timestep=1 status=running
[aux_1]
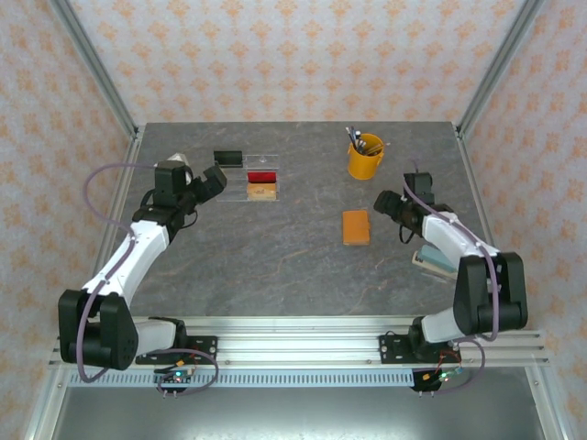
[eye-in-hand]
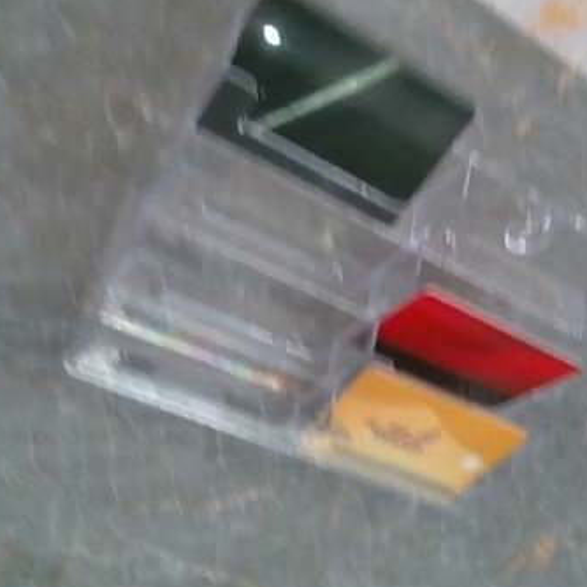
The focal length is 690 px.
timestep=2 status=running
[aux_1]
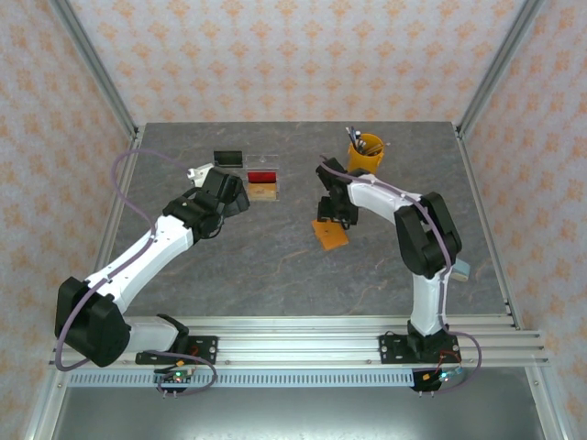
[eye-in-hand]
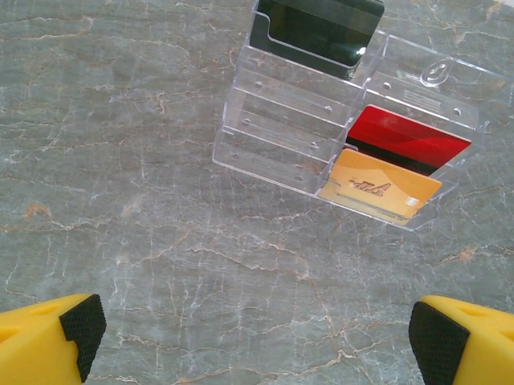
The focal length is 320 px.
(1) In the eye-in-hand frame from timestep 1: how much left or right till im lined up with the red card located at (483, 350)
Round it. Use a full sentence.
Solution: For the fingers to line up with the red card located at (483, 350), the hand should shift 8 cm right.
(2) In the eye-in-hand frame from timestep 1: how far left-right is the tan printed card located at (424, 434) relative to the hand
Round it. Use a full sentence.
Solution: For the fingers to line up with the tan printed card located at (424, 434), the hand should shift 6 cm right.
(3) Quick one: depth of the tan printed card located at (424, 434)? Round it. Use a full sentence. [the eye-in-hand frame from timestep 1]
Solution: The distance between the lens and the tan printed card located at (424, 434) is 29 cm.
